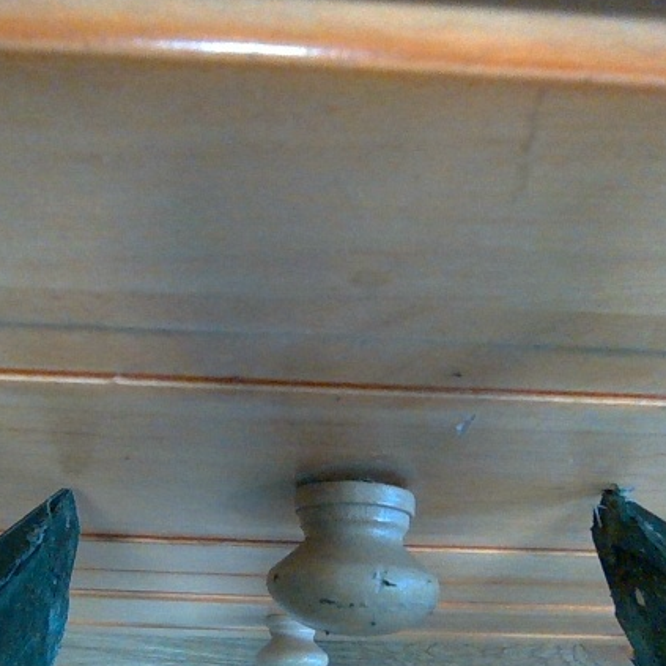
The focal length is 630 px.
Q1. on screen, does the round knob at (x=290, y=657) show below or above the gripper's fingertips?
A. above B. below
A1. B

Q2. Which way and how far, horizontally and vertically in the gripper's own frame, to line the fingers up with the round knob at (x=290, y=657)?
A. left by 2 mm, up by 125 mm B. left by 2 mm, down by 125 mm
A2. B

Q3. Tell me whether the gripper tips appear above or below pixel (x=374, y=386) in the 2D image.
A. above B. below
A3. B

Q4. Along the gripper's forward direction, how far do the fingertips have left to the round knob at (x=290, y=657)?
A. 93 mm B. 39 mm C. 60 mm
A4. C

